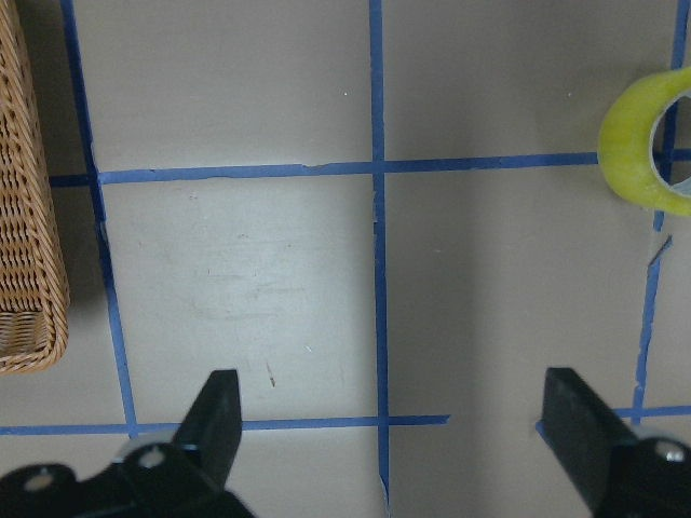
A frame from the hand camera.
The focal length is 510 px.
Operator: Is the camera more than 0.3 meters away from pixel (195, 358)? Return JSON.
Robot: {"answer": true}
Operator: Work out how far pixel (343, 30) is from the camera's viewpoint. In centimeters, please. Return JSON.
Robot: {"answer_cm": 38.8}
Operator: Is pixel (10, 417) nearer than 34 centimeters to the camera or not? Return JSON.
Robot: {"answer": false}
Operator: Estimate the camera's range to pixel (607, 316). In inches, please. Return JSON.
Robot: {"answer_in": 17.6}
